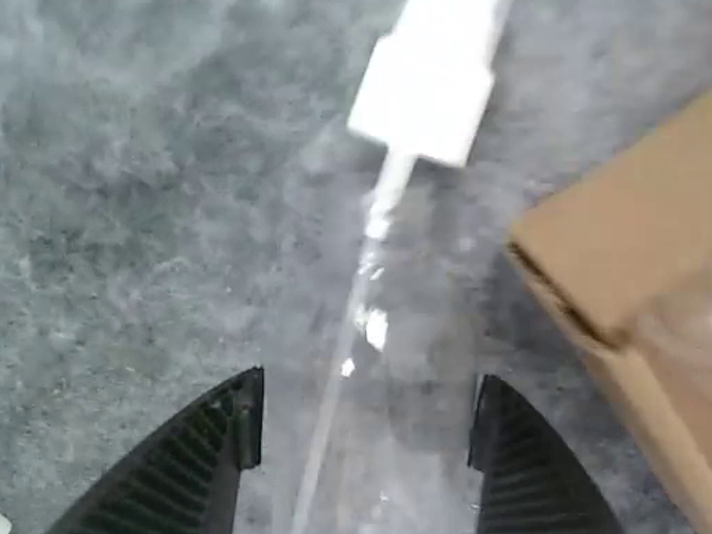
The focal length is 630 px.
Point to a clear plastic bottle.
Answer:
(400, 307)

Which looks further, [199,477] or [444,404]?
[444,404]

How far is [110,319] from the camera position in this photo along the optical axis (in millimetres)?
151

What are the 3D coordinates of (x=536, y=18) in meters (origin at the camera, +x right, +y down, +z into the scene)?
(0.037, -0.052, 0.137)

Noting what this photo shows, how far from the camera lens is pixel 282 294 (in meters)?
0.152

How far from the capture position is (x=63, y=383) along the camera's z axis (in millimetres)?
156

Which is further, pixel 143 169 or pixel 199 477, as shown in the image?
pixel 143 169

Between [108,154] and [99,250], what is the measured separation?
0.023m

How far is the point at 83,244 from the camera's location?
0.474 ft

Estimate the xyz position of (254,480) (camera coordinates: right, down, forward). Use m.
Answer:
(-0.028, 0.058, 0.169)

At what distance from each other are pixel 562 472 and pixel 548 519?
1.2 centimetres

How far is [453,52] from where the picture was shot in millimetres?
135

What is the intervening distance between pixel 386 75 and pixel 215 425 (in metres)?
0.080

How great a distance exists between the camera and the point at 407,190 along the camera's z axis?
14.6 cm

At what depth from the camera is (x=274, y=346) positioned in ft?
0.512

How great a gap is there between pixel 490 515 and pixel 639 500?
0.107 metres

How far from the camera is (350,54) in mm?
136
